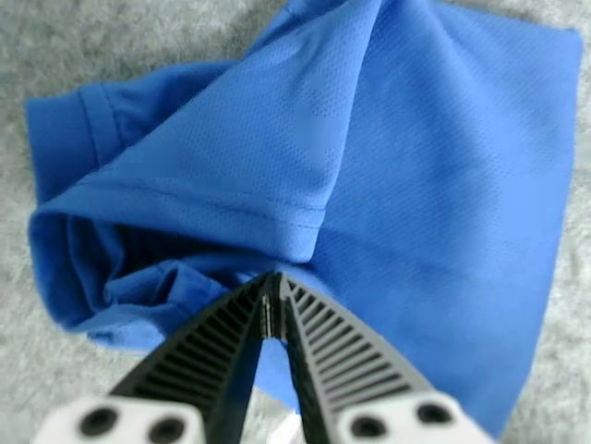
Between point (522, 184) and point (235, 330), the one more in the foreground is point (235, 330).
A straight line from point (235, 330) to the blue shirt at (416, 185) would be 8.5 centimetres long.
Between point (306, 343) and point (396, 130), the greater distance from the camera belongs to point (396, 130).
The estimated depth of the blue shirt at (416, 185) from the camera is 15.0 centimetres.
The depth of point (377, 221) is 15.3 centimetres.
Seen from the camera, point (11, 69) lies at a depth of 14.7 centimetres.
